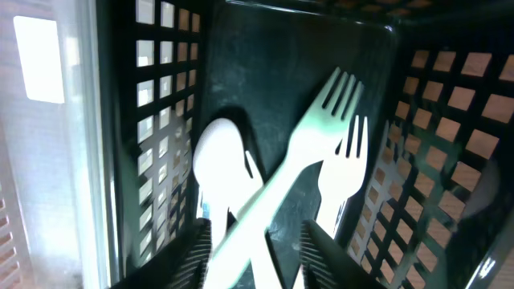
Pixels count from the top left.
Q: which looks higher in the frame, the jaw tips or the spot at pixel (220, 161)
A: the spot at pixel (220, 161)
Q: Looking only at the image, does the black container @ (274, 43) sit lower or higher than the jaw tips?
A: higher
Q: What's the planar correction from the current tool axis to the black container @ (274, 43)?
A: right 0.010 meters / up 0.062 meters
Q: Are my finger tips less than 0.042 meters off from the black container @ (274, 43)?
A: no
